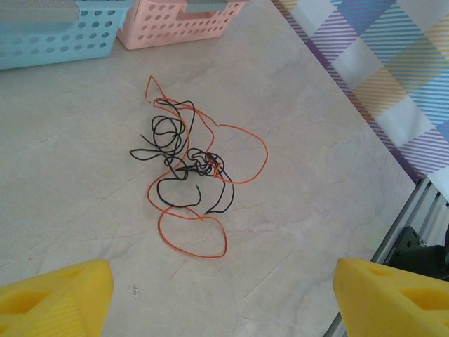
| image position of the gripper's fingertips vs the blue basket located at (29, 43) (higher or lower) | lower |
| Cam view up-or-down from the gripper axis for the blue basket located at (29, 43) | up |
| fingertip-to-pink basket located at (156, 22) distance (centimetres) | 34.5 |
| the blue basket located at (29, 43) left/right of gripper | left |
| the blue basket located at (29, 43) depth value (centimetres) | 25.9 |
